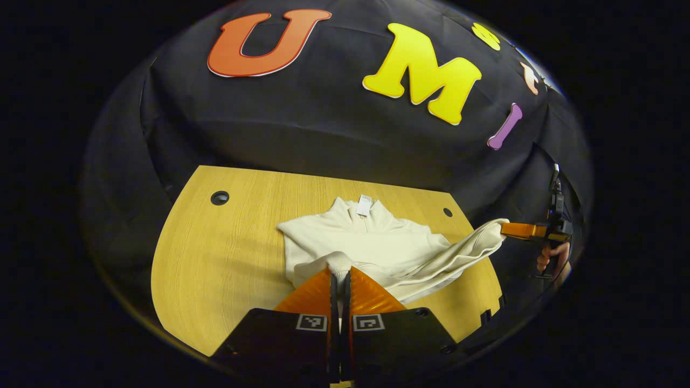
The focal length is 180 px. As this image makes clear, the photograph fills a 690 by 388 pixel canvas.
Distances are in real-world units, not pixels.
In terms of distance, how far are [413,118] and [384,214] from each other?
0.328m

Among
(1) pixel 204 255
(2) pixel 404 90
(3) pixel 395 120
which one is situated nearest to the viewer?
(1) pixel 204 255

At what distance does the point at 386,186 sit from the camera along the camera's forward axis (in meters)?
0.628

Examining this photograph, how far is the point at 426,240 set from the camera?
1.485 feet

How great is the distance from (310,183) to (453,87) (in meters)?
0.555

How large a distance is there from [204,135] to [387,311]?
0.610 metres

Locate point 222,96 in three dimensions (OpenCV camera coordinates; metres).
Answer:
(-0.319, -0.302, 0.291)

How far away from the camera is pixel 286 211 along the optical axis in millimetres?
421

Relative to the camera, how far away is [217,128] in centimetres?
36.2

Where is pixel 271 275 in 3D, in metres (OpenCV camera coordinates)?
(-0.139, 0.172, 0.282)

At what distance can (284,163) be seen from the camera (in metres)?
0.504

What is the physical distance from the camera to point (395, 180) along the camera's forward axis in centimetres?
62.4

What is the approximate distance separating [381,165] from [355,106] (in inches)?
9.52

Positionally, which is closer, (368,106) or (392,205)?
(368,106)

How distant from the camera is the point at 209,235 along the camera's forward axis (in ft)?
0.959

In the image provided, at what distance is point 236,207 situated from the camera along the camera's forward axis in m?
0.376

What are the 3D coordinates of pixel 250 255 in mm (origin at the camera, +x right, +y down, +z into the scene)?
(-189, 136, 298)

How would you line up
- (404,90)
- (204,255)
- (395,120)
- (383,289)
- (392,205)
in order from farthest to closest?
(392,205) → (395,120) → (404,90) → (204,255) → (383,289)

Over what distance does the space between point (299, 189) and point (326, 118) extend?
0.241 m

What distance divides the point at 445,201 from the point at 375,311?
0.747 meters

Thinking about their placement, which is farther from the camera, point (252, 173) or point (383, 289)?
point (252, 173)

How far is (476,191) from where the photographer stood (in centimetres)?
70.2

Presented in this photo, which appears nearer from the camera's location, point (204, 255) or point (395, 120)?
point (204, 255)
